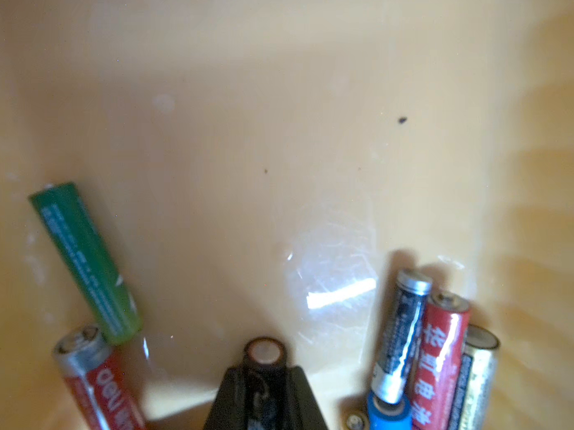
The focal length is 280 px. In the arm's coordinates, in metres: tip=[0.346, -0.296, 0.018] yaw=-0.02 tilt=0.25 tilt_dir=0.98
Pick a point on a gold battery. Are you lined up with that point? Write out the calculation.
Gold battery: at (469, 390)
Where the gripper would land: (266, 378)
Error right in the image ≈ 0.066 m
Error up in the image ≈ -0.001 m
Image right, in the arm's axes = (cos(yaw), sin(yaw)) = (cos(-0.02), sin(-0.02)) = (1.000, -0.020)
Image up, in the arm's axes = (-sin(yaw), cos(yaw)) = (0.020, 1.000)
Move = error right · image right + error up · image up = 0.066 · (1.000, -0.020) + (-0.001) · (0.020, 1.000) = (0.066, -0.002) m
New position = tip + move = (0.346, -0.296) + (0.066, -0.002) = (0.412, -0.298) m
Length of the move = √(0.066² + (-0.002)²) = 0.066 m
Lined up (within 0.02 m)? 0.066 ≥ 0.02, so no
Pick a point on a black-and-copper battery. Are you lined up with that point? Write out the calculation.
Black-and-copper battery: at (264, 360)
Where the gripper would land: (266, 378)
Error right in the image ≈ -0.001 m
Error up in the image ≈ 0.015 m
Image right, in the arm's axes = (cos(yaw), sin(yaw)) = (cos(-0.02), sin(-0.02)) = (1.000, -0.020)
Image up, in the arm's axes = (-sin(yaw), cos(yaw)) = (0.020, 1.000)
Move = error right · image right + error up · image up = -0.001 · (1.000, -0.020) + 0.015 · (0.020, 1.000) = (-0.001, 0.015) m
New position = tip + move = (0.346, -0.296) + (-0.001, 0.015) = (0.345, -0.281) m
Length of the move = √((-0.001)² + 0.015²) = 0.015 m
Lined up (within 0.02 m)? 0.015 < 0.02, so yes
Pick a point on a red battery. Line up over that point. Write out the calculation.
Red battery: at (101, 402)
Where the gripper would land: (266, 378)
Error right in the image ≈ -0.049 m
Error up in the image ≈ 0.004 m
Image right, in the arm's axes = (cos(yaw), sin(yaw)) = (cos(-0.02), sin(-0.02)) = (1.000, -0.020)
Image up, in the arm's axes = (-sin(yaw), cos(yaw)) = (0.020, 1.000)
Move = error right · image right + error up · image up = -0.049 · (1.000, -0.020) + 0.004 · (0.020, 1.000) = (-0.049, 0.005) m
New position = tip + move = (0.346, -0.296) + (-0.049, 0.005) = (0.297, -0.291) m
Length of the move = √((-0.049)² + 0.005²) = 0.049 m
Lined up already (within 0.02 m)? 0.049 ≥ 0.02, so no
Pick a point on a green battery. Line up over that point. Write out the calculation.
Green battery: at (85, 263)
Where the gripper would land: (266, 378)
Error right in the image ≈ -0.049 m
Error up in the image ≈ 0.044 m
Image right, in the arm's axes = (cos(yaw), sin(yaw)) = (cos(-0.02), sin(-0.02)) = (1.000, -0.020)
Image up, in the arm's axes = (-sin(yaw), cos(yaw)) = (0.020, 1.000)
Move = error right · image right + error up · image up = -0.049 · (1.000, -0.020) + 0.044 · (0.020, 1.000) = (-0.048, 0.045) m
New position = tip + move = (0.346, -0.296) + (-0.048, 0.045) = (0.298, -0.251) m
Length of the move = √((-0.048)² + 0.045²) = 0.066 m
Lined up already (within 0.02 m)? 0.066 ≥ 0.02, so no
